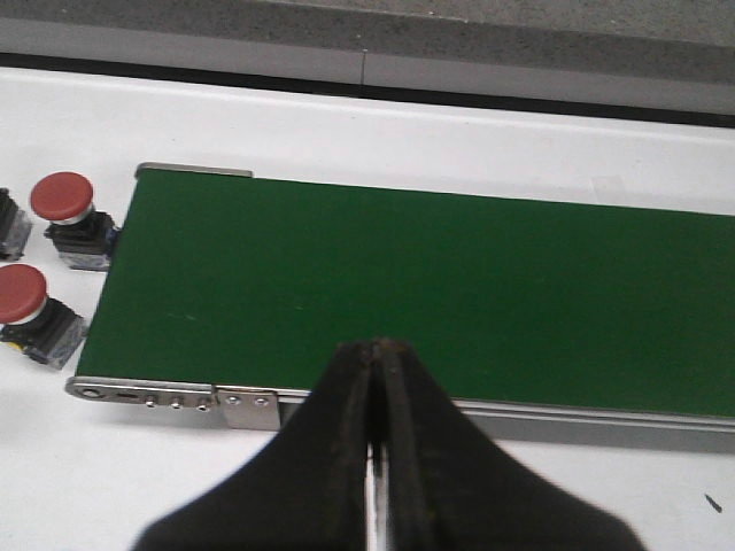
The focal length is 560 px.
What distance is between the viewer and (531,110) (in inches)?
21.96

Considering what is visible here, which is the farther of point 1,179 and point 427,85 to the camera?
point 427,85

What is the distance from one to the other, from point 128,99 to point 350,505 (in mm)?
527

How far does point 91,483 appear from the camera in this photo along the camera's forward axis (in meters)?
0.34

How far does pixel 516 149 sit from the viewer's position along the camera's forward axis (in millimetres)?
523

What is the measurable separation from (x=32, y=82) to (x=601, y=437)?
21.69 inches

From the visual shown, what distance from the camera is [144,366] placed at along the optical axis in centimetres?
31.3

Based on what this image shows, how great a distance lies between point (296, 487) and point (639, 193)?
515 mm

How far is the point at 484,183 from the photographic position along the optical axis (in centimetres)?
49.9

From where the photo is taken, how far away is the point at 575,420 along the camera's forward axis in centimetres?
33.0

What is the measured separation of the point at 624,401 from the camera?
1.074ft

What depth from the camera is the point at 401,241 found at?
0.38m

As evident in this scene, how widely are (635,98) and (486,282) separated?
11.86 inches

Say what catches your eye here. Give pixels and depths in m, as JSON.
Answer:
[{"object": "green belt", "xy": [414, 293], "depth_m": 0.355}]

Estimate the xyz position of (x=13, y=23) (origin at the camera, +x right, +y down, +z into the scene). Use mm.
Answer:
(-302, -195, 485)

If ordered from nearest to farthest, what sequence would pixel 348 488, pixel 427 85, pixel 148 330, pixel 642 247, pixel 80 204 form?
pixel 348 488 < pixel 148 330 < pixel 80 204 < pixel 642 247 < pixel 427 85

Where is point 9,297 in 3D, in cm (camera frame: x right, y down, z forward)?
(-20.2, 2.6, 32.2)

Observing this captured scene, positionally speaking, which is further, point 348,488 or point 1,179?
point 1,179
